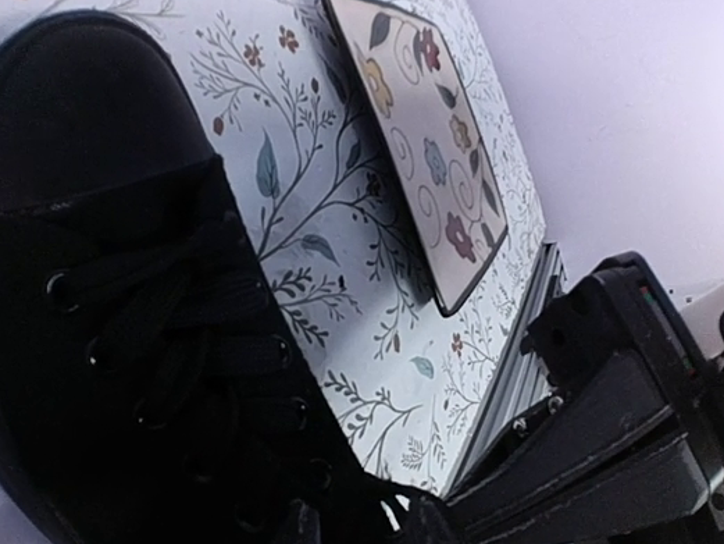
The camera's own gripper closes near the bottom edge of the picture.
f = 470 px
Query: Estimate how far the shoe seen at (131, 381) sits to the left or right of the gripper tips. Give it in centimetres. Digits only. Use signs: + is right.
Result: -4.9
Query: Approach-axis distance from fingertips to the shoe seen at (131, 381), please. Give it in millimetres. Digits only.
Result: 10
